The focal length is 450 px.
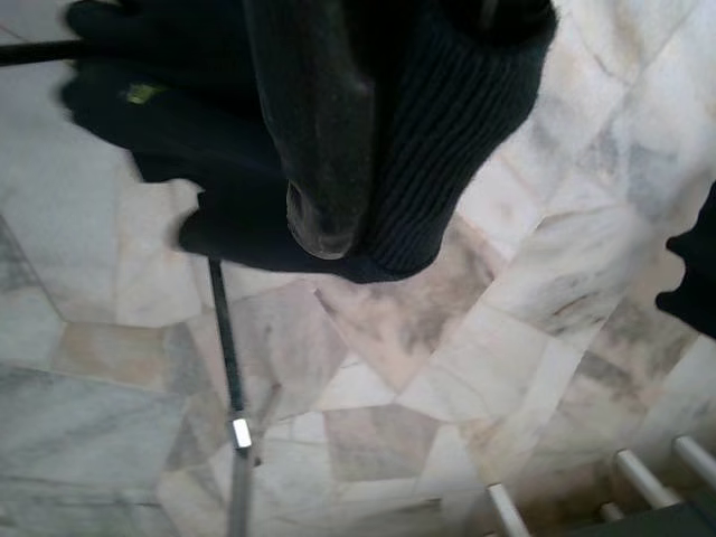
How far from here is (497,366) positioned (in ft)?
3.334

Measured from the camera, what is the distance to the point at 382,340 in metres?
0.917

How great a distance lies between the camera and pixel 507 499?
1.177 meters

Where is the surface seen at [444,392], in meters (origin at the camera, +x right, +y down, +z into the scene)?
(0.204, 0.264, 1.019)

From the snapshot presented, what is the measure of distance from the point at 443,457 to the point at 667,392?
0.639 metres

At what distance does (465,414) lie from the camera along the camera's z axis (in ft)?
3.517

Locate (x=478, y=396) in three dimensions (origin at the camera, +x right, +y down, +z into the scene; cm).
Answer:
(28.9, 28.3, 105.0)

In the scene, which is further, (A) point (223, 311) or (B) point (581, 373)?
(B) point (581, 373)

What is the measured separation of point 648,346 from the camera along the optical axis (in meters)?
1.093

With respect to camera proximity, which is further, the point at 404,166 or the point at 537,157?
the point at 537,157

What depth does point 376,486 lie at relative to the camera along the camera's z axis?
3.708 feet

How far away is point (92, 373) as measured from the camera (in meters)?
0.840

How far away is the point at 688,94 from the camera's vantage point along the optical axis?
0.797 m

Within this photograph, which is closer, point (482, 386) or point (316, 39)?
point (316, 39)

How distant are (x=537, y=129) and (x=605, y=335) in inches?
21.71

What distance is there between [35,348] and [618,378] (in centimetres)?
129.4

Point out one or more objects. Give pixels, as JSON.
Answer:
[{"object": "black knitted garment", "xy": [446, 133]}]

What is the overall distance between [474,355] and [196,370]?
0.584 m
